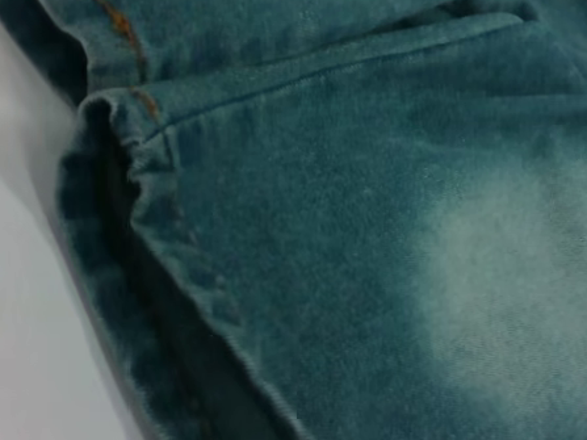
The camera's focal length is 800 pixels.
Q1. The surface at column 335, row 329 — depth? (Unit: m) Use a full sentence.
A1. The distance between the lens and the surface at column 335, row 329 is 0.221 m.

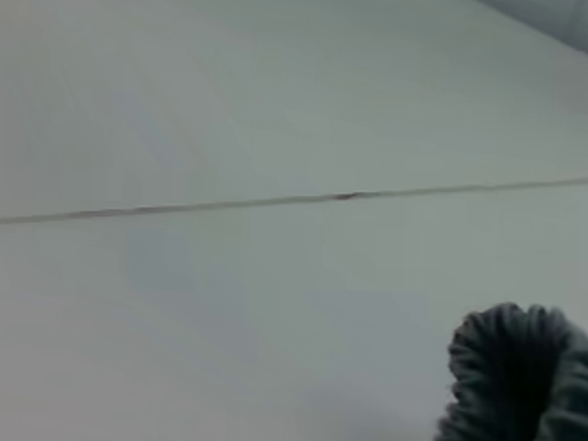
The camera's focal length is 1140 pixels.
Q2. The surface at column 202, row 381 — depth? (Unit: m) Use a full sentence.
A2. The distance between the lens and the surface at column 202, row 381 is 0.366 m.

